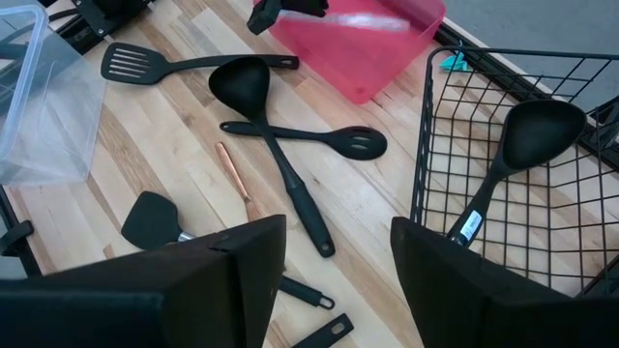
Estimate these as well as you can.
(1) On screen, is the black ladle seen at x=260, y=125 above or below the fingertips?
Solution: In the photo, the black ladle seen at x=260, y=125 is above the fingertips.
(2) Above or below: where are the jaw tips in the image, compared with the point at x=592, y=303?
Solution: In the image, the jaw tips are above the point at x=592, y=303.
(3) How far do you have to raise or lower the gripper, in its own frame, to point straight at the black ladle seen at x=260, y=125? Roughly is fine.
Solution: The up/down move of the end effector in its own frame that lines it up with the black ladle seen at x=260, y=125 is 4 cm down.
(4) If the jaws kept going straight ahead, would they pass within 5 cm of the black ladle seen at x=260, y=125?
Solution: no
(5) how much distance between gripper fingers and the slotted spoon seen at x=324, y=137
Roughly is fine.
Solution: About 37 cm from the slotted spoon seen at x=324, y=137.
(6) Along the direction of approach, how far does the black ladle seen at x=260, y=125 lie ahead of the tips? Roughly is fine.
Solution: It's 39 cm.
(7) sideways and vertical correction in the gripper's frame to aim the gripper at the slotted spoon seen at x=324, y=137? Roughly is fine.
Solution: To line the gripper up with the slotted spoon seen at x=324, y=137 in its own frame, it should move 1 cm right and 6 cm down.
